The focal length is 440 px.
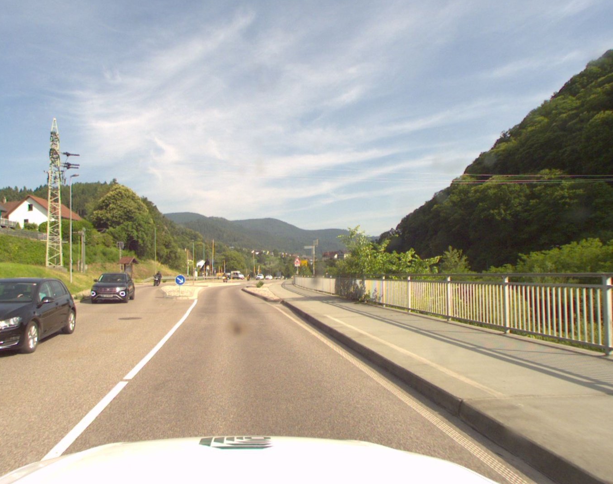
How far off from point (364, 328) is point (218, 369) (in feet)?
15.1

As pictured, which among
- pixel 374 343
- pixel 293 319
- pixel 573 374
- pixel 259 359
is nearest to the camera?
pixel 573 374

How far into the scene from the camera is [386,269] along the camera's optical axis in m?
19.2

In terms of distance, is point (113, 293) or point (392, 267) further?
point (113, 293)

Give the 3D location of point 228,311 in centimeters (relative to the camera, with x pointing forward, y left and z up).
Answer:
(1685, 311, -269)

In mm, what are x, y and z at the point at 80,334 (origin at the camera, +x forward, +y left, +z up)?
(9854, 5550, -2232)

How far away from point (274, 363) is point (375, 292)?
1124 cm

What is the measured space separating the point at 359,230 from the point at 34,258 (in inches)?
2118

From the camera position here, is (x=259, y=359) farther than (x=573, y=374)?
Yes

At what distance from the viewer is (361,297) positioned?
19.3 m

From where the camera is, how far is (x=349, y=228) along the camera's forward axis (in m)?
20.3

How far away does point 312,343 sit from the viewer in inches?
367

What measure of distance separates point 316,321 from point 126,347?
6077 millimetres

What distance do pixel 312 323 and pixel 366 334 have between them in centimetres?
421

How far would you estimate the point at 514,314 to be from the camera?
9277mm

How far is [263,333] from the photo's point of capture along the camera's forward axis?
10761mm

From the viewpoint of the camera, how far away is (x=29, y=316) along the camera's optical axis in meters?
7.79

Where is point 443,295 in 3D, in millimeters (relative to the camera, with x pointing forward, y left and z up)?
(12169, -3447, -1402)

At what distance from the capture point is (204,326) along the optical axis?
11.9 m

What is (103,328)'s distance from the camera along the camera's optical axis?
36.8 feet

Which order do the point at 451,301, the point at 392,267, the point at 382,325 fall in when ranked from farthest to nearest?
the point at 392,267 → the point at 451,301 → the point at 382,325

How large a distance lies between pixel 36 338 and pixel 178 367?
138 inches

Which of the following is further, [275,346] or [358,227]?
[358,227]
